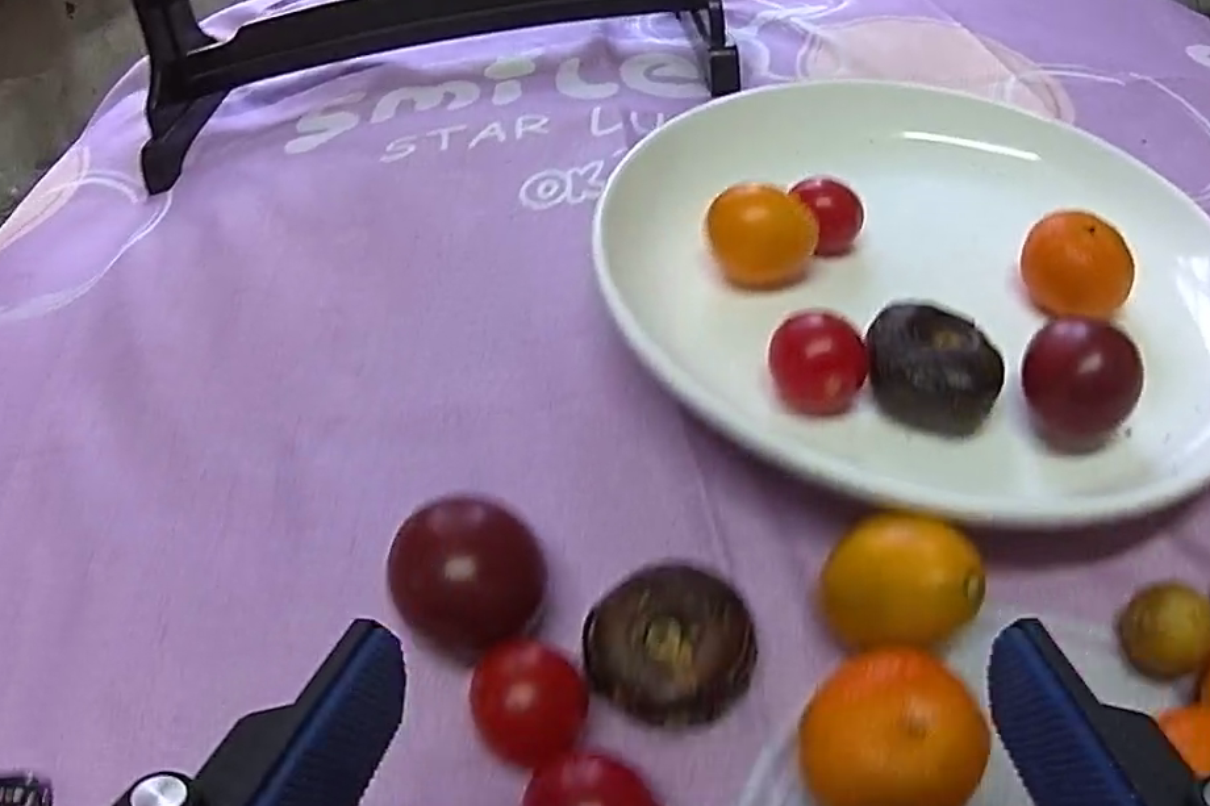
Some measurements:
Q: Always grabbing the leftmost remaining item in view, which of the dark fruit at pixel (670, 643) or the orange at pixel (893, 742) gets picked second?
A: the orange
Q: After the dark fruit at pixel (670, 643) and the orange at pixel (893, 742) trade places, the dark fruit at pixel (670, 643) ends up on which side of where it started in the image, left or right?
A: right
